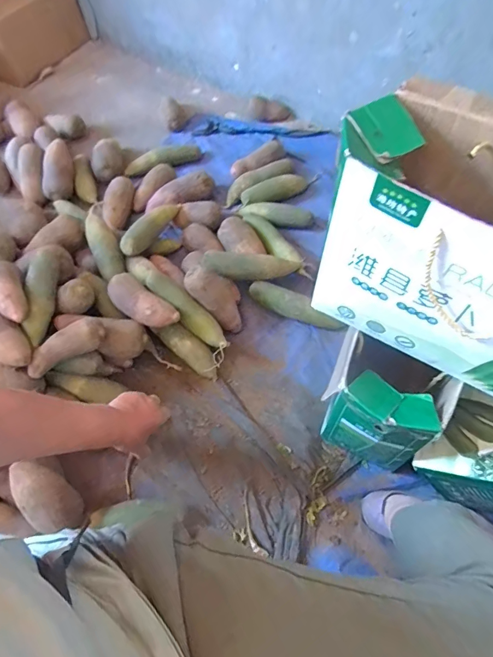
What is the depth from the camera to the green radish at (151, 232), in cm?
93.5
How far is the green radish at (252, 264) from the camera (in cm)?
91.2
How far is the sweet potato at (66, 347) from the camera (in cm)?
72.7
